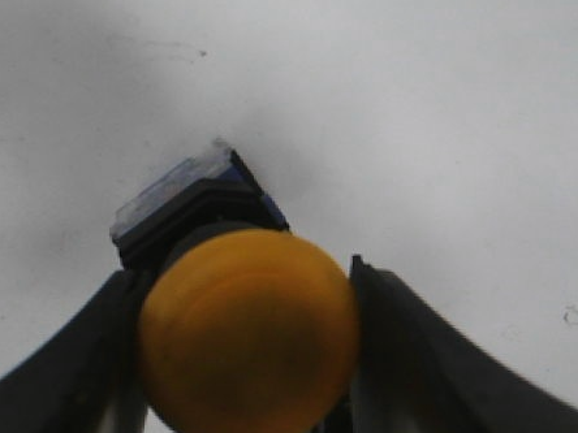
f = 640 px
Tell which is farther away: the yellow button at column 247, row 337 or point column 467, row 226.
point column 467, row 226
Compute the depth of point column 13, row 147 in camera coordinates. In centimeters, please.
15.4
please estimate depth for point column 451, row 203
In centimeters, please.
19.8
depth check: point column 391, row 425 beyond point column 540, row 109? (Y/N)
N
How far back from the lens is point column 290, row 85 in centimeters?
17.1
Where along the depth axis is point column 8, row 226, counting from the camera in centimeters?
16.0
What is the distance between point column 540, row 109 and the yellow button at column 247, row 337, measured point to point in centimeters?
13.5
